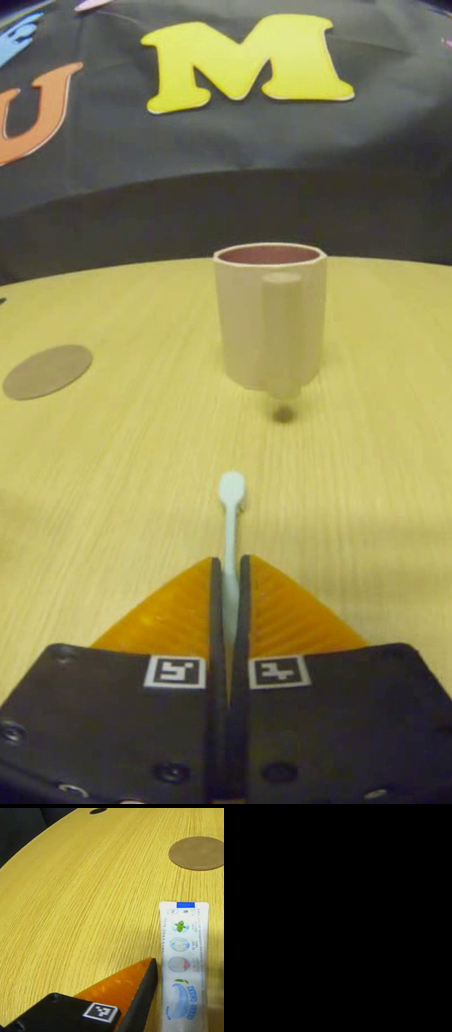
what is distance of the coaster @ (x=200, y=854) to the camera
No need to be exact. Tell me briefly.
Its depth is about 22cm.
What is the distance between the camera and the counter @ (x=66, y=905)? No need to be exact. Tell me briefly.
That's 24cm.
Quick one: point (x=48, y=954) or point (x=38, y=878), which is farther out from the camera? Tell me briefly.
Point (x=38, y=878), by depth.
